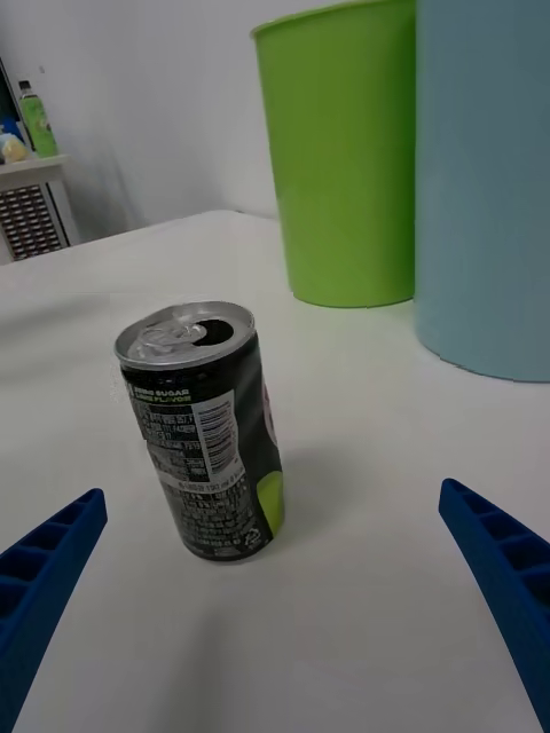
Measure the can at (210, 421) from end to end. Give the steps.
True size ≈ 11.2 cm
Opposite edges: (175, 306), (251, 554)
Size in pixels = √((251 − 175)² + (554 − 306)²) = 259 px
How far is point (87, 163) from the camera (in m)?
1.640
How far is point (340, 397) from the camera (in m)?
0.294
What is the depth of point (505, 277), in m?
0.255
